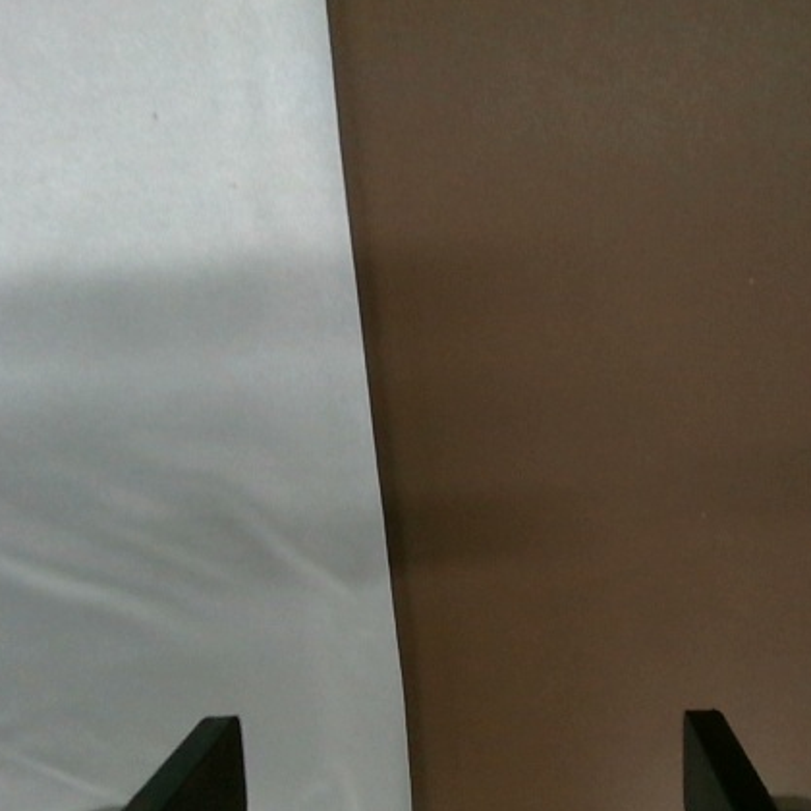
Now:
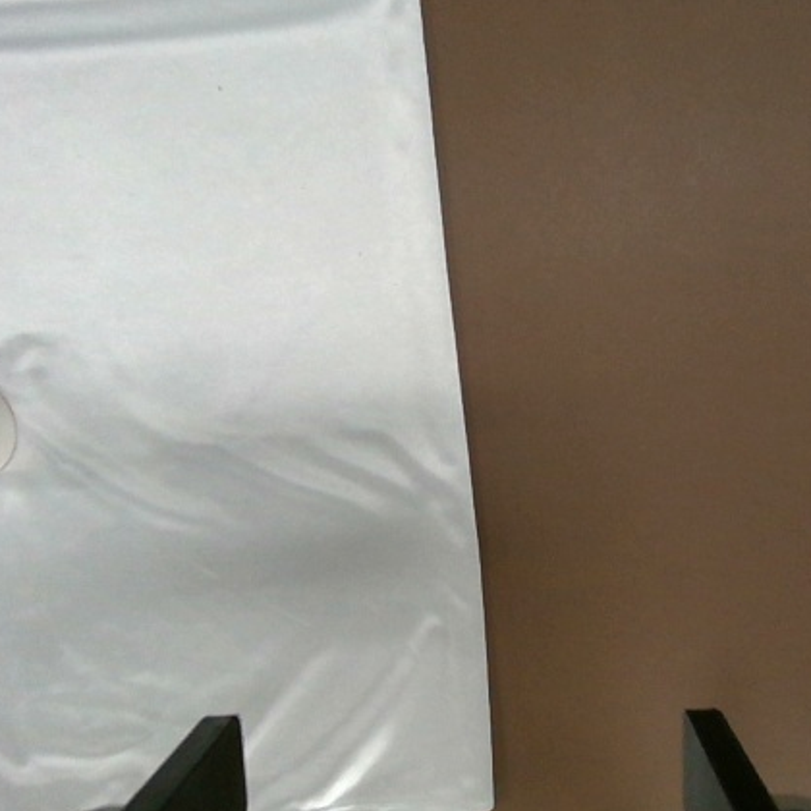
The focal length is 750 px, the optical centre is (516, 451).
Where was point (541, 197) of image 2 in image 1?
[540, 46]
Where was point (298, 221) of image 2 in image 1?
[6, 67]
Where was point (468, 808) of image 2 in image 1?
out of view
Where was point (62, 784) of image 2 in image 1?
out of view
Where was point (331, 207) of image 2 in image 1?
[79, 40]
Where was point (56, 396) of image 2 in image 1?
out of view
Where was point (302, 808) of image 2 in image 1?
out of view
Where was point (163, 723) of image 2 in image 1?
out of view
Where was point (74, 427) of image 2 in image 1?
out of view
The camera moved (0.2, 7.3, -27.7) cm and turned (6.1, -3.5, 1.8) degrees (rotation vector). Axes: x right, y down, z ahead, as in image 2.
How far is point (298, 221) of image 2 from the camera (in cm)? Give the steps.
Match in image 1: (6, 67)
Lens distortion: small
Without the rotation = (6, 67) rotated by (-6.1, 3.5, -1.8) degrees = (81, 189)
Parallax in x = 81 - 298 = -217 px
Pixels from centre = 81 - 516 = -435 px
Depth = (focal length * move right - pixels from centre * move ahead) / parallax = (750 * 0.2 - (-435) * (-27.7)) / (-217) = (150 - 12049.5) / (-217) = -11899.5 / (-217) = 54.8 cm
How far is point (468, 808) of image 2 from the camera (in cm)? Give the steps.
Match in image 1: out of view, so can't triangulate
Depth by eye ≈ 65.6 cm
